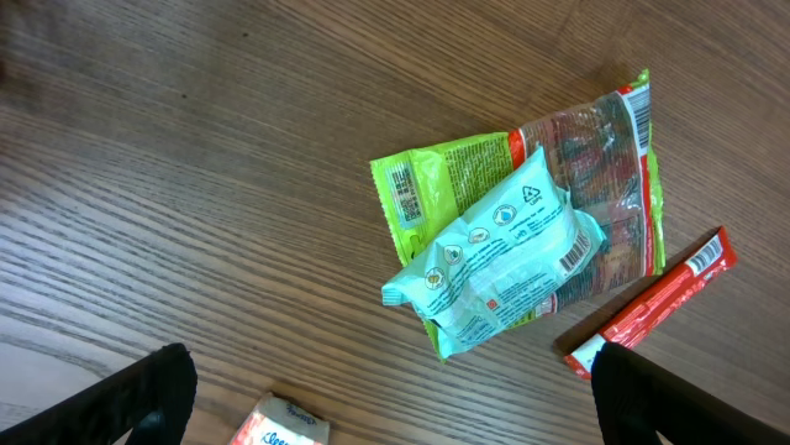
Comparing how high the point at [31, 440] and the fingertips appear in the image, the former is lower.
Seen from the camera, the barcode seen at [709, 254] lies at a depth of 294 mm.
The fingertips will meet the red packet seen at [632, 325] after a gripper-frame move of 173 mm to the right, 122 mm down and 158 mm forward.
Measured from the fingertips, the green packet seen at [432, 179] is 153 mm away.
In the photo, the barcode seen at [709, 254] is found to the right of the gripper.
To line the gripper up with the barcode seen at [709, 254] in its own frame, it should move 232 mm to the right and 77 mm down.
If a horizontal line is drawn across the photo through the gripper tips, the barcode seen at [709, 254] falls above it.
